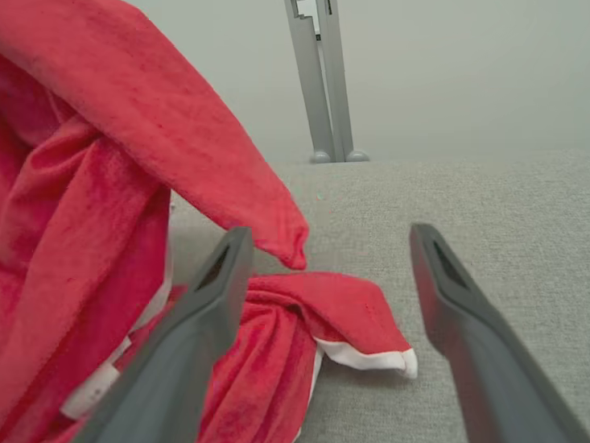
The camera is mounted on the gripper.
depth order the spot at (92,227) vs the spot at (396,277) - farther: The spot at (396,277).
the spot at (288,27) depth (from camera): 61.2cm.
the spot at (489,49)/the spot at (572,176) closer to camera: The spot at (572,176).
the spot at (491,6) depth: 51.5cm.
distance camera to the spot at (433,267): 9.0cm.
